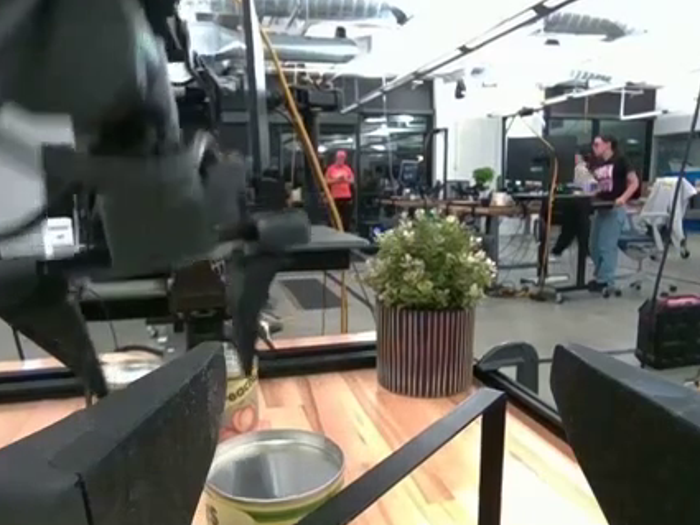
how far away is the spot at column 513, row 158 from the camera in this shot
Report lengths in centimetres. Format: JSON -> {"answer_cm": 484}
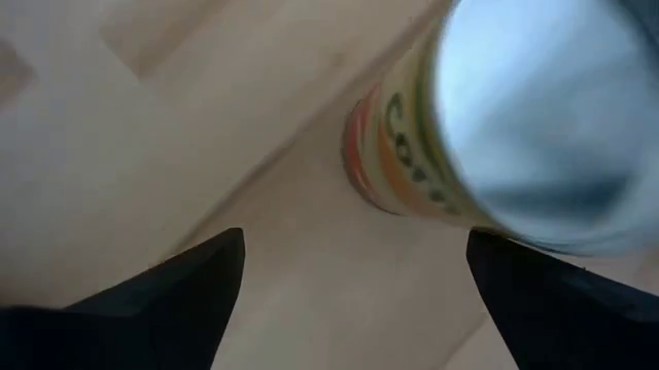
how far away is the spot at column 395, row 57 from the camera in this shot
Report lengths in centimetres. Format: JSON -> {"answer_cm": 16}
